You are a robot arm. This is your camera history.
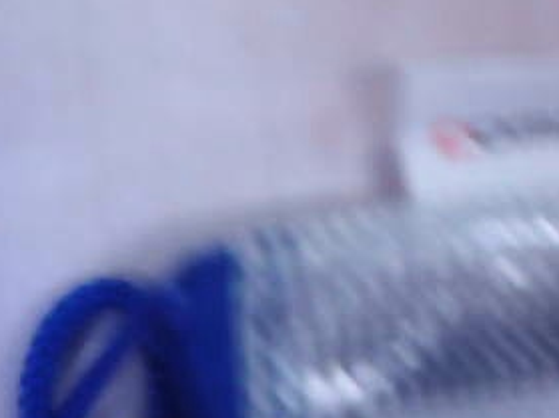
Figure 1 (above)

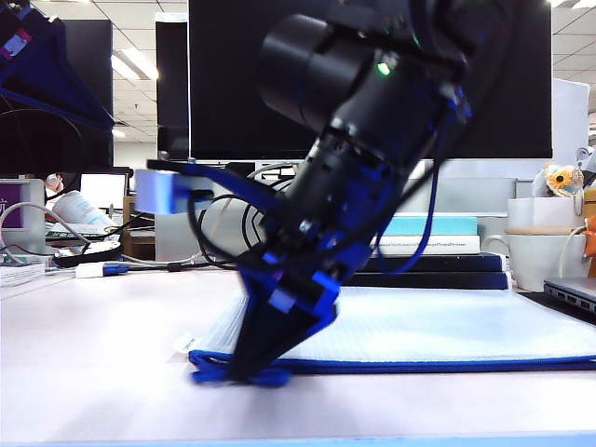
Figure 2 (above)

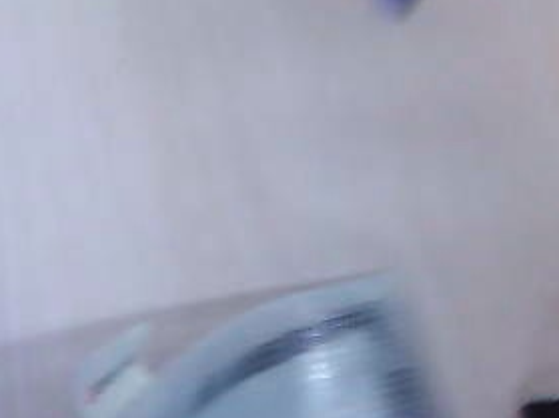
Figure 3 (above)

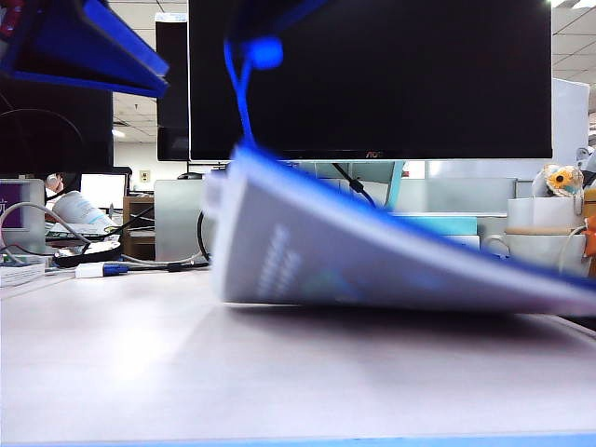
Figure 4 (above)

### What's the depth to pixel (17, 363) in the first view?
~10.7 cm.

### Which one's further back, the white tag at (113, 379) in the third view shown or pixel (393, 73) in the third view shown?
Pixel (393, 73) in the third view shown.

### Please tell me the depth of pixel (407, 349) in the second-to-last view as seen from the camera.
~37.3 cm.

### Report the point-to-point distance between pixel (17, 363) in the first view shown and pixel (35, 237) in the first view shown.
~1.5 cm.

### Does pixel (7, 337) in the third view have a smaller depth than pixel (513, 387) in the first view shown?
No.

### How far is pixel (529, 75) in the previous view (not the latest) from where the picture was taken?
~43.4 cm.

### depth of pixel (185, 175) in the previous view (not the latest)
~35.6 cm.

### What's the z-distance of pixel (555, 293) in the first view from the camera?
~11.8 cm.

